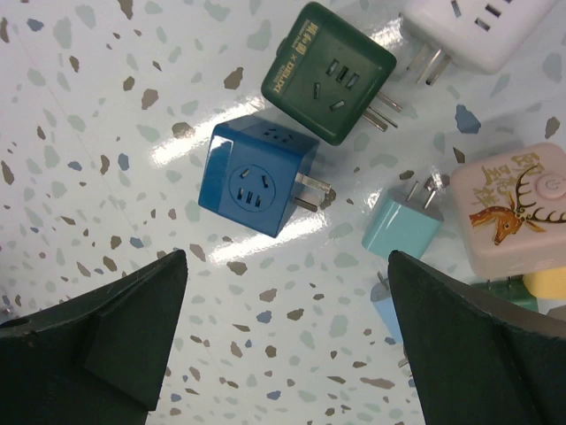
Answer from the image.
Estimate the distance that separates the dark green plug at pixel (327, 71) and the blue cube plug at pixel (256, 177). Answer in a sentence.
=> A straight line from the dark green plug at pixel (327, 71) to the blue cube plug at pixel (256, 177) would be 7.3 cm long.
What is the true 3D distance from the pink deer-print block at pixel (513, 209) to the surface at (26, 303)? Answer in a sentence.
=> The distance of the pink deer-print block at pixel (513, 209) from the surface at (26, 303) is about 52.5 cm.
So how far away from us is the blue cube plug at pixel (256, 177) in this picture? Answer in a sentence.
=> The z-distance from the camera to the blue cube plug at pixel (256, 177) is 21.5 cm.
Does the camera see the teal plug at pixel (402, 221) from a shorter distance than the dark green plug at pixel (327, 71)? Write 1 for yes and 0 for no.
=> 0
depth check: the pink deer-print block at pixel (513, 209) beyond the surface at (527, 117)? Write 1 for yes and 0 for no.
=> 0
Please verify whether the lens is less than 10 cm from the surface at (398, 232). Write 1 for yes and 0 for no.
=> 0
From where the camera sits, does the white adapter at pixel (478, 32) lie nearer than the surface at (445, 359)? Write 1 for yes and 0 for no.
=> 0
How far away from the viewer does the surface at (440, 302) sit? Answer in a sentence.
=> Measured from the camera, the surface at (440, 302) is 9.8 cm away.
